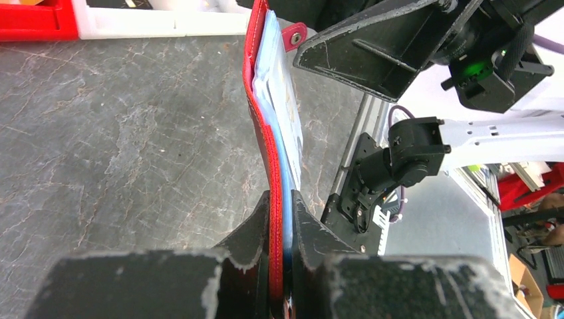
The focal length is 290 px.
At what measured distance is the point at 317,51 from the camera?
15.6 cm

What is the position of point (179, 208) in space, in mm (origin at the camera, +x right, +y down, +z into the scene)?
(-114, 51, 304)

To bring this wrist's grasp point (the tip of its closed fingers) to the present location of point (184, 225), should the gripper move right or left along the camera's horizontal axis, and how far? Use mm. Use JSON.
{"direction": "left", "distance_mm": 105}

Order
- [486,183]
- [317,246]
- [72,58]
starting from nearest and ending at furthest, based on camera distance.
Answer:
[317,246], [72,58], [486,183]

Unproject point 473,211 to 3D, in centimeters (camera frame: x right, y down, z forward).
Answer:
(49.9, 13.7, 76.0)

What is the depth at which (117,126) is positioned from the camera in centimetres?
29.8

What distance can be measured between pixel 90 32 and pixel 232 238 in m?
0.309

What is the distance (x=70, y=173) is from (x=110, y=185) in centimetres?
3.3

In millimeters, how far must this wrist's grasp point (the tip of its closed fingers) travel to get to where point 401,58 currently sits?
117

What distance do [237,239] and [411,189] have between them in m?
0.592

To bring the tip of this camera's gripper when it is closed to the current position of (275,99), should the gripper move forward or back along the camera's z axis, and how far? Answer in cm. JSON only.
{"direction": "back", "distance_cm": 1.9}

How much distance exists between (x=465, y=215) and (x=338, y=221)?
0.473m

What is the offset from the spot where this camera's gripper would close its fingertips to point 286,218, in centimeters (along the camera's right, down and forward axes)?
(0.2, 0.2, -4.9)

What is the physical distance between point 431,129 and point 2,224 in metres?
0.479

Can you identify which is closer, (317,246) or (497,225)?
(317,246)

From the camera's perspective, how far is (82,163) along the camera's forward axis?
26.6 centimetres

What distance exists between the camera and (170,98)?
348 mm

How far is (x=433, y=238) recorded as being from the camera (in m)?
0.584

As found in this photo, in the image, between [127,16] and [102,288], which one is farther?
[127,16]

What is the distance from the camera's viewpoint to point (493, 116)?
409 mm

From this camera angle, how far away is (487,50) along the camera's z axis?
0.254 m

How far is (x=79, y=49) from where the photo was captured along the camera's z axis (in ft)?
1.000

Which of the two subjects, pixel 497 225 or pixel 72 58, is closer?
pixel 72 58

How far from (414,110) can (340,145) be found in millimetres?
328

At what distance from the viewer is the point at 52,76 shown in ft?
0.917

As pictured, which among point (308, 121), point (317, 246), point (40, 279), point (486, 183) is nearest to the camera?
point (317, 246)

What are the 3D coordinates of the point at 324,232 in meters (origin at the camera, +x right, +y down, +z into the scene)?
(0.012, 0.023, 0.092)
